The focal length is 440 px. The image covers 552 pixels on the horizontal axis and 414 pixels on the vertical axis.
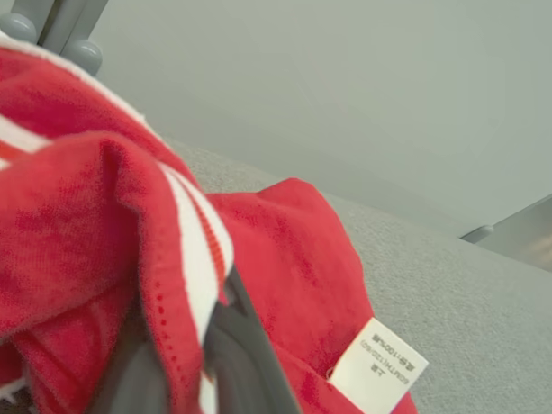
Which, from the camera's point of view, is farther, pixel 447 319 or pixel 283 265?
pixel 447 319

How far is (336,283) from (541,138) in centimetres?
75.5

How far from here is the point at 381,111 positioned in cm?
66.0

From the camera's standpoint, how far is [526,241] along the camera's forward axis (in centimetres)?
240.5

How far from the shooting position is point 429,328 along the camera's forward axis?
0.306 meters

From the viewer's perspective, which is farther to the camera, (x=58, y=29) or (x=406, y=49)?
(x=406, y=49)

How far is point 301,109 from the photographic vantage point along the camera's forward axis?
613 millimetres

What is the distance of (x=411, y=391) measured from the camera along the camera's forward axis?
0.249 meters

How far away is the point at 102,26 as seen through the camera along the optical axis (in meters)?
0.427

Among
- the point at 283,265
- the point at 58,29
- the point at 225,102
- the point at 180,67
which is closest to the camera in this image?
the point at 283,265

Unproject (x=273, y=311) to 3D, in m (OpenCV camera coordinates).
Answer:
(-0.002, 0.043, 0.186)

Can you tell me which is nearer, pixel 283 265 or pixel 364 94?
pixel 283 265

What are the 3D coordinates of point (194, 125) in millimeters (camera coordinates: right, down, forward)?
(-107, -107, 576)

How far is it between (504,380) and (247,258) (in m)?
0.234

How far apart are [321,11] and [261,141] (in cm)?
19.7

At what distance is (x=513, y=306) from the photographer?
0.448 m

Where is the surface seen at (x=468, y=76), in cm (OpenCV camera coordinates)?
(25.0, -17.4, 65.4)

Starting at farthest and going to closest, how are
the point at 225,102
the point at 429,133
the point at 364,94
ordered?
1. the point at 429,133
2. the point at 364,94
3. the point at 225,102

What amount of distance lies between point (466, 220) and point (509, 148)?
0.762 ft

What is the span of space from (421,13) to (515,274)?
11.91 inches

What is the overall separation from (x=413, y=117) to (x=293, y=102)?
7.65 inches

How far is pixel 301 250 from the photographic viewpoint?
20.8cm

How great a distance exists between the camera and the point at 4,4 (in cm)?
37.4
